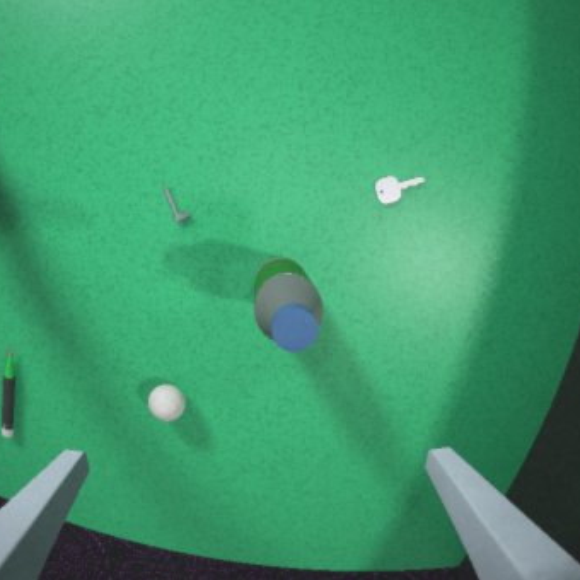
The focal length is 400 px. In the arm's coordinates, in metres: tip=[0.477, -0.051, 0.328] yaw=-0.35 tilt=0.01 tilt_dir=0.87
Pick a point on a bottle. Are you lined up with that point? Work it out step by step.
Bottle: pixel (282, 294)
Where the gripper would land: (255, 273)
Error right in the picture ~ 0.018 m
Error up in the picture ~ 0.008 m, after correcting for the viewing angle (in raw pixels, the point is below the landing spot)
Picture right, in the arm's axes = (cos(yaw), sin(yaw)) = (cos(-0.35), sin(-0.35)) = (0.939, -0.343)
Picture up, in the arm's axes = (-sin(yaw), cos(yaw)) = (0.343, 0.939)
Move = error right * picture right + error up * picture up = 0.018 * (0.939, -0.343) + 0.008 * (0.343, 0.939) = (0.020, 0.001) m
Target = tip + move = (0.477, -0.051) + (0.020, 0.001) = (0.497, -0.050) m
Length of the move = sqrt(0.020**2 + 0.001**2) = 0.02002 m
Lined up (within 0.02 m)? 0.02002 >= 0.02, so no
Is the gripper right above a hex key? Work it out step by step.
Hex key: pixel (174, 207)
Where the gripper would land: (255, 273)
Error right in the picture ~ -0.079 m
Error up in the picture ~ 0.068 m
Picture right, in the arm's axes = (cos(yaw), sin(yaw)) = (cos(-0.35), sin(-0.35)) = (0.939, -0.343)
Picture up, in the arm's axes = (-sin(yaw), cos(yaw)) = (0.343, 0.939)
Move = error right * picture right + error up * picture up = -0.079 * (0.939, -0.343) + 0.068 * (0.343, 0.939) = (-0.051, 0.091) m
Target = tip + move = (0.477, -0.051) + (-0.051, 0.091) = (0.426, 0.040) m
Length of the move = sqrt((-0.051)**2 + 0.091**2) = 0.104 m
Lined up (within 0.02 m)? 0.104 >= 0.02, so no
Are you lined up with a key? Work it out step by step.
Key: pixel (393, 188)
Where the gripper would land: (255, 273)
Error right in the picture ~ 0.140 m
Error up in the picture ~ 0.087 m
Picture right, in the arm's axes = (cos(yaw), sin(yaw)) = (cos(-0.35), sin(-0.35)) = (0.939, -0.343)
Picture up, in the arm's axes = (-sin(yaw), cos(yaw)) = (0.343, 0.939)
Move = error right * picture right + error up * picture up = 0.140 * (0.939, -0.343) + 0.087 * (0.343, 0.939) = (0.161, 0.034) m
Target = tip + move = (0.477, -0.051) + (0.161, 0.034) = (0.638, -0.017) m
Length of the move = sqrt(0.161**2 + 0.034**2) = 0.165 m
Lined up (within 0.02 m)? 0.165 >= 0.02, so no
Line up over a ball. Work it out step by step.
Ball: pixel (166, 403)
Where the gripper would land: (255, 273)
Error right in the picture ~ -0.092 m
Error up in the picture ~ -0.127 m
Picture right, in the arm's axes = (cos(yaw), sin(yaw)) = (cos(-0.35), sin(-0.35)) = (0.939, -0.343)
Picture up, in the arm's axes = (-sin(yaw), cos(yaw)) = (0.343, 0.939)
Move = error right * picture right + error up * picture up = -0.092 * (0.939, -0.343) + (-0.127) * (0.343, 0.939) = (-0.130, -0.088) m
Target = tip + move = (0.477, -0.051) + (-0.130, -0.088) = (0.347, -0.139) m
Length of the move = sqrt((-0.130)**2 + (-0.088)**2) = 0.157 m
Lined up already (within 0.02 m)? 0.157 >= 0.02, so no
